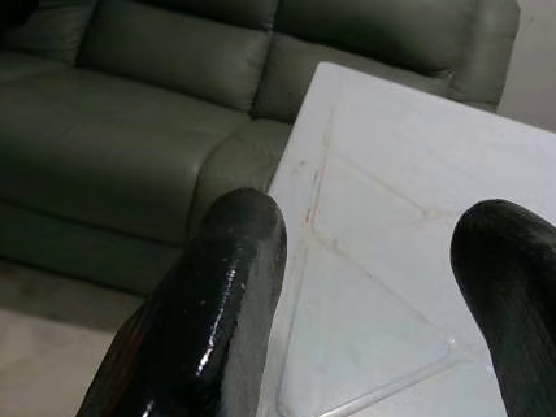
depth check: the point at (338, 264) beyond the point at (85, 187)?
A: No
B: Yes
A
How much farther from the camera is the point at (480, 247) than the point at (544, 342)?
A: 0.5 in
B: 1.0 in
C: 0.1 in
D: 0.3 in
B
Tell me which of the point at (329, 256) and the point at (334, 391) is more distant from the lens.
A: the point at (334, 391)
B: the point at (329, 256)
B
What's the depth of the point at (389, 308) in this frame?
A: 7.8 in
B: 3.7 in
C: 5.3 in
D: 11.3 in
D
Measure how far the point at (338, 264) and the point at (544, 342) are from each other.
A: 6.6 in
B: 9.8 in
B
